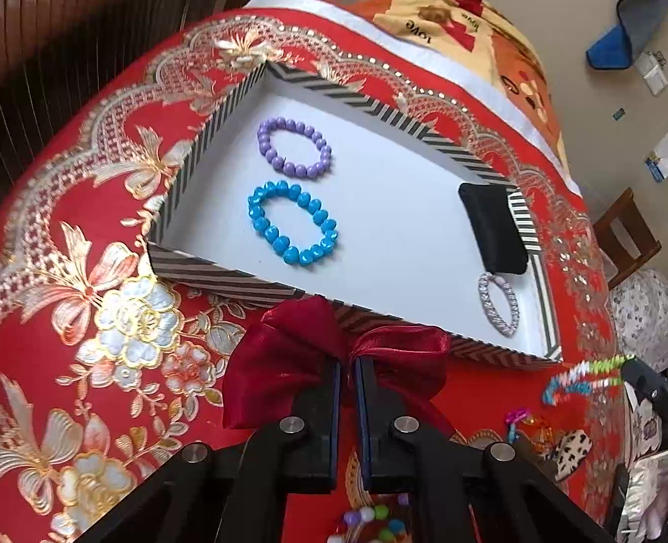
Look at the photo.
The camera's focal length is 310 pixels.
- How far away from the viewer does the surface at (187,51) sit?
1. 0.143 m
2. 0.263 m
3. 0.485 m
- 2.
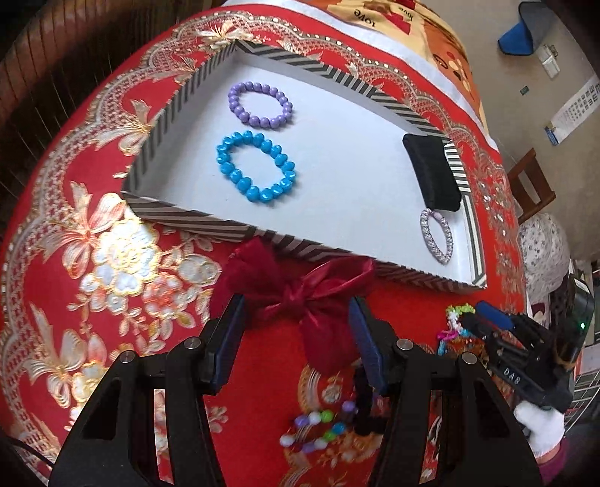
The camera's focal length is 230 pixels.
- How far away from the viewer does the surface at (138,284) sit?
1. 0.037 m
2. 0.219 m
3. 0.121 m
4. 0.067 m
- 3.
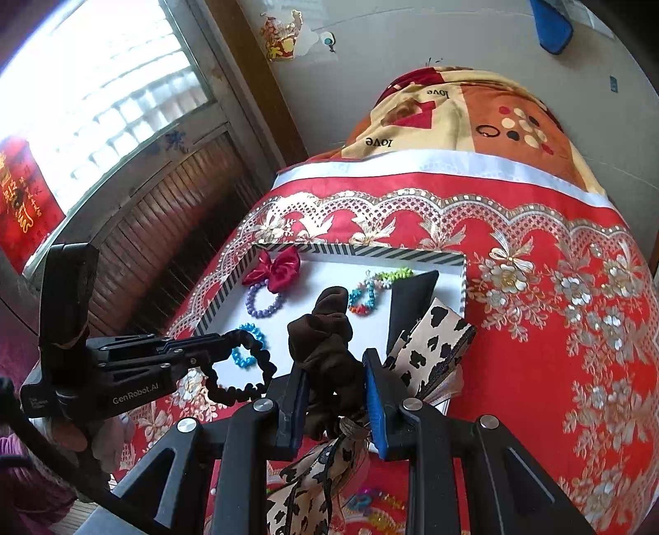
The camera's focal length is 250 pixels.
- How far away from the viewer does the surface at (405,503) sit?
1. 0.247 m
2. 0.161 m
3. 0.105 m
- 2.
